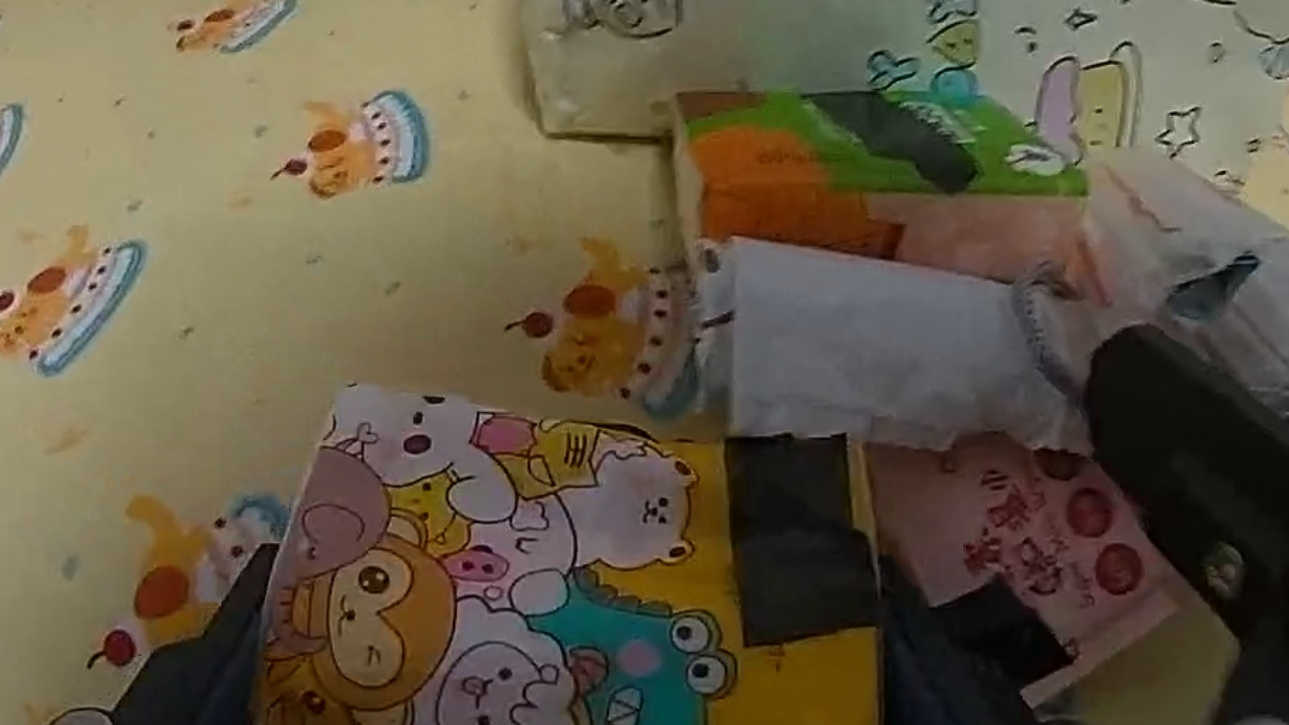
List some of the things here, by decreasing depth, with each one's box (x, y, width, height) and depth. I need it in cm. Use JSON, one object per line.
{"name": "orange green box", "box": [676, 90, 409, 168], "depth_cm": 13.6}
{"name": "pink packet", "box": [867, 436, 322, 268], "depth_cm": 11.7}

